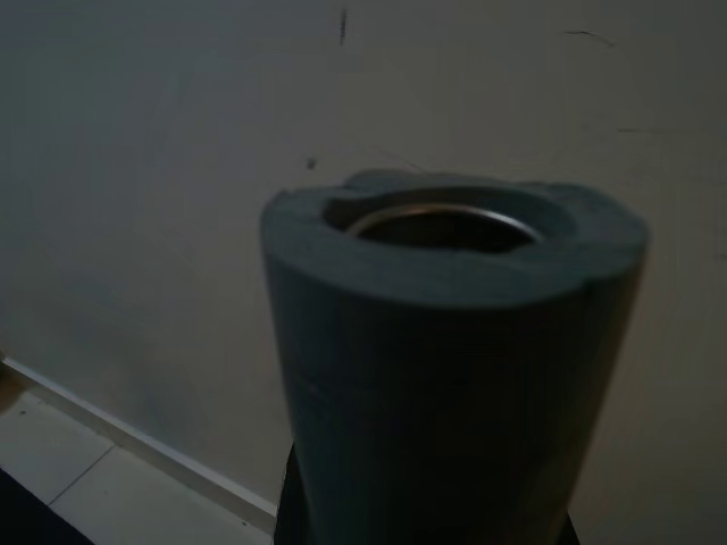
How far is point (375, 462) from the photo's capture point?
0.264 ft

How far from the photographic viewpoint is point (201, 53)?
343 mm

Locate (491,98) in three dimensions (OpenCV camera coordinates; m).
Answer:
(0.074, -0.095, 0.261)

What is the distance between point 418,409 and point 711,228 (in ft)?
0.79

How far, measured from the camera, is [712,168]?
0.744 ft

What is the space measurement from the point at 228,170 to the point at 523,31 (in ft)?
0.83

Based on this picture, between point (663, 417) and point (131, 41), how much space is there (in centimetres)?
49.0

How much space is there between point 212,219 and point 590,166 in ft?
1.06

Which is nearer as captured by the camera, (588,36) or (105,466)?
(588,36)

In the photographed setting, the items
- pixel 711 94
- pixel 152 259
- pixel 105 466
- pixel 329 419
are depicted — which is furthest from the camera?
pixel 105 466

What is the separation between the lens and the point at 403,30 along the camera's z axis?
266mm

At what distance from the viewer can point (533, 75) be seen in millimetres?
246

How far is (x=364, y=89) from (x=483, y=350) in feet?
0.78

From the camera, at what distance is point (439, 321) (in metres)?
0.09

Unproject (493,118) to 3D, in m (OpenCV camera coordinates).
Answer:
(0.077, -0.085, 0.266)

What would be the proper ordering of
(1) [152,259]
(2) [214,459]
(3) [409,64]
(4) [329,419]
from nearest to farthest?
1. (4) [329,419]
2. (3) [409,64]
3. (1) [152,259]
4. (2) [214,459]

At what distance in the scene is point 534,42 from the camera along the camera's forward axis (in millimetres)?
237

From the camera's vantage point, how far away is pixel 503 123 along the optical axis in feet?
0.87

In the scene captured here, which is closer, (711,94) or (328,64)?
(711,94)

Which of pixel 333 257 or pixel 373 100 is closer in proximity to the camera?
pixel 333 257

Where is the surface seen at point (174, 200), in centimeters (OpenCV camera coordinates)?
(-18.3, -6.3, 44.9)

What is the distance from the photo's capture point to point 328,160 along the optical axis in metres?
0.34

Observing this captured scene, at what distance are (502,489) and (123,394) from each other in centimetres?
87.9
